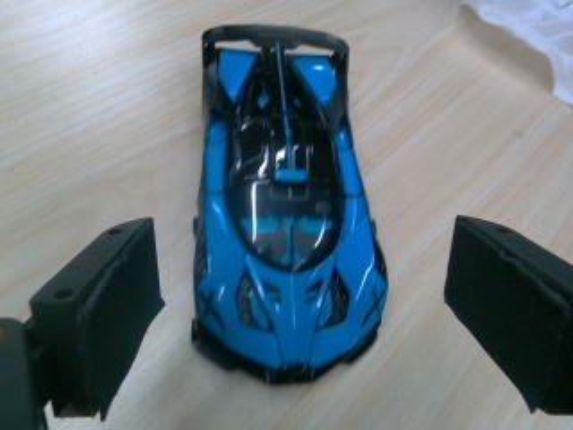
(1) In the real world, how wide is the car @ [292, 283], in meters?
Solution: 0.064 meters
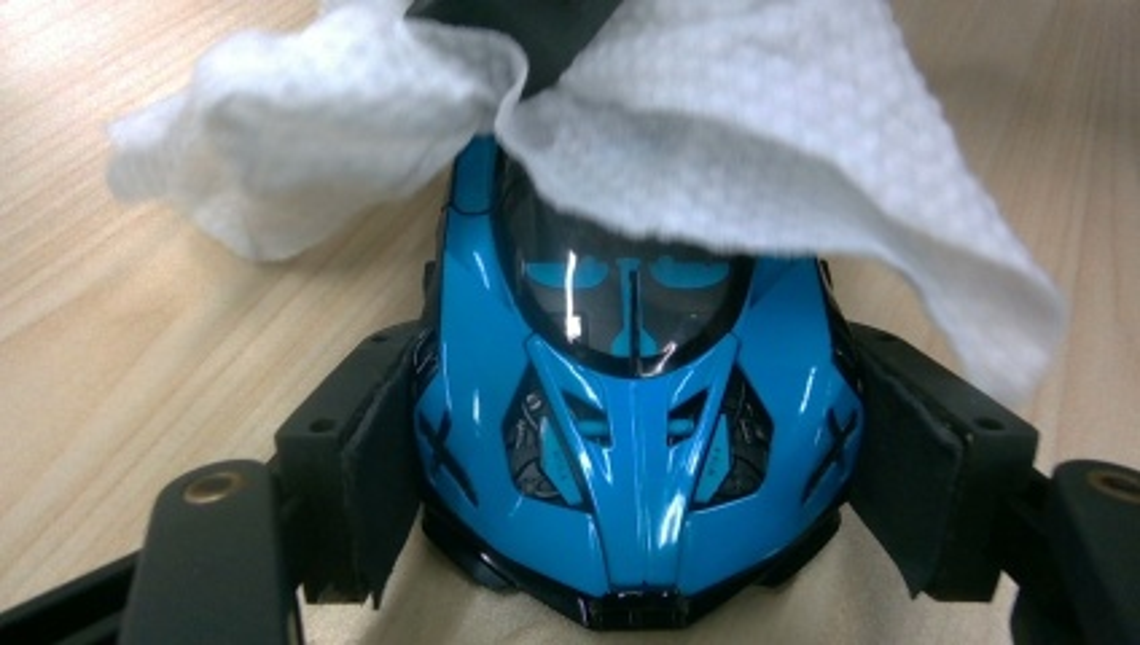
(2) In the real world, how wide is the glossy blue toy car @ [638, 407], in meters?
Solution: 0.065 meters
